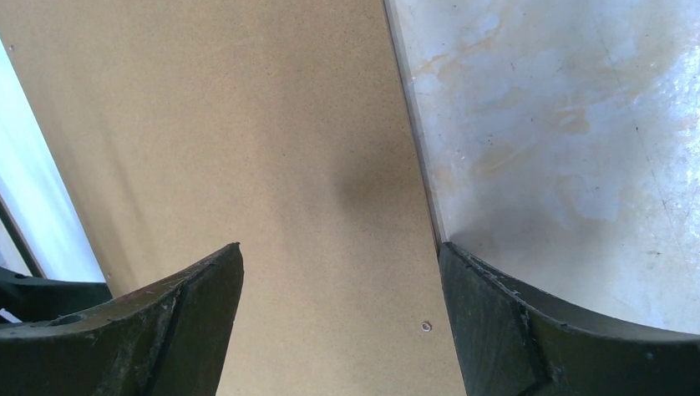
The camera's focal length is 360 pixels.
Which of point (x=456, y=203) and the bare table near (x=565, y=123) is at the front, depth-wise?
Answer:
bare table near (x=565, y=123)
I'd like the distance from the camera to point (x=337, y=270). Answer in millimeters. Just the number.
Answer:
190
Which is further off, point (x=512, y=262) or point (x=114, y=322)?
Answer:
point (x=512, y=262)
